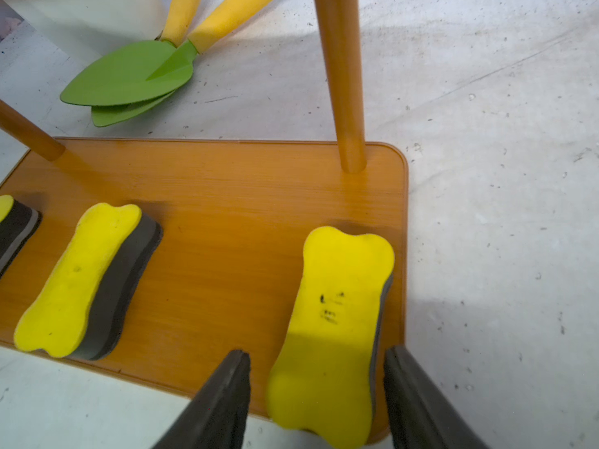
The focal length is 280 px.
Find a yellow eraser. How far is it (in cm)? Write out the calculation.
Location: (320, 383)
Endpoints: (287, 329), (376, 345)
Size in the image = √((376 − 287)² + (345 − 329)²) = 90 px
Actual size ≈ 3.3 cm
Depth = focal length × actual size ÷ size in the image = 280 × 3.3 ÷ 90 = 10.3 cm
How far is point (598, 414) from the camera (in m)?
0.102
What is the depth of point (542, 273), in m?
0.127
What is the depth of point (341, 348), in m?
0.099
